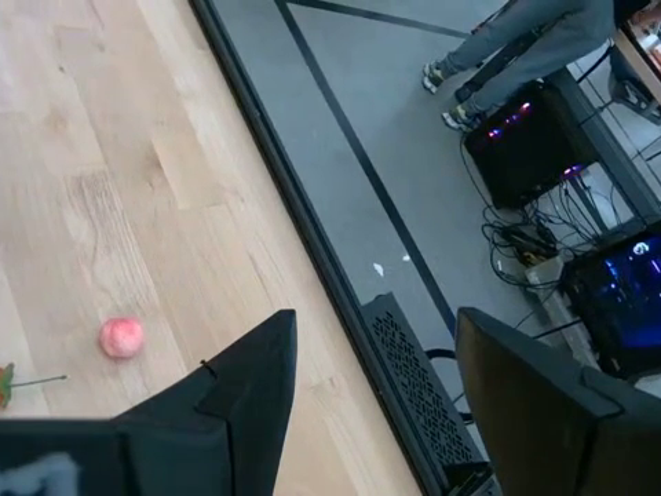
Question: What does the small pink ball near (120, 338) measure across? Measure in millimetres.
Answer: 30 mm

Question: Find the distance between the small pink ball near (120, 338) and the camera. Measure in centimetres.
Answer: 31.6 cm

